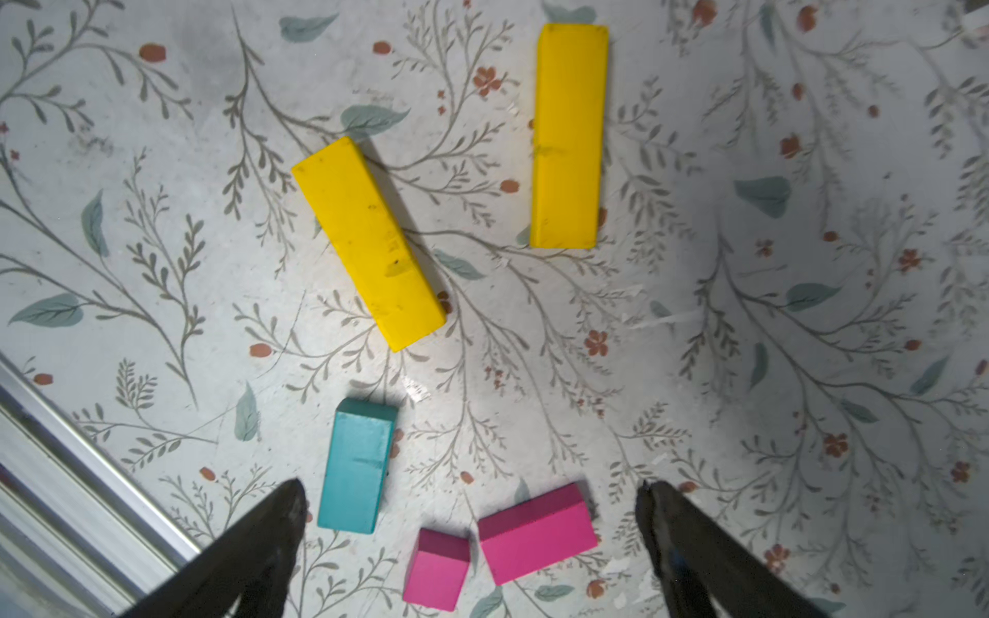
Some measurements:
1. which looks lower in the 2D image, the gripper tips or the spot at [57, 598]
The spot at [57, 598]
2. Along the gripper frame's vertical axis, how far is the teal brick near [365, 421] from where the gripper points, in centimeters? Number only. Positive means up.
-3.7
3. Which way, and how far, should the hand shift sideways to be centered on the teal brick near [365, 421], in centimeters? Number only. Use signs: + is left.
5.8
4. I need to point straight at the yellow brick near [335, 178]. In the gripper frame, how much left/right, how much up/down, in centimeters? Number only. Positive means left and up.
[6.6, 6.6]
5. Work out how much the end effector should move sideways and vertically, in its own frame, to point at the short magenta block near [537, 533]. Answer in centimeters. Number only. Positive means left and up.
[-2.9, -10.0]
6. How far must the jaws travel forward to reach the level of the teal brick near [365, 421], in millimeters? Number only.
66
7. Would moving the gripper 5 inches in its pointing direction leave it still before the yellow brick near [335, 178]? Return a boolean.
False
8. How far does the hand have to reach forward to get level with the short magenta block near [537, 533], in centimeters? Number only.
5.4
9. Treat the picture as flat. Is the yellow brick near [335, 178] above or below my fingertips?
Above
